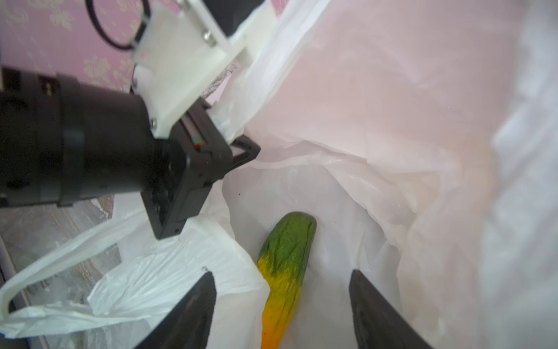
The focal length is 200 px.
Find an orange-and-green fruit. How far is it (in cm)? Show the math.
Pixel: (287, 262)
Edge pixels: (263, 276), (302, 285)
Apparent size = sqrt((302 - 263)**2 + (285 - 276)**2) = 40 px
Real size ~ 3.9 cm
Depth = focal length * real size / apparent size = 200 * 3.9 / 40 = 19.5 cm
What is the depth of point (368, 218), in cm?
24.0
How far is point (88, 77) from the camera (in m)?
0.435
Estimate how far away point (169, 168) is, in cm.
10.8
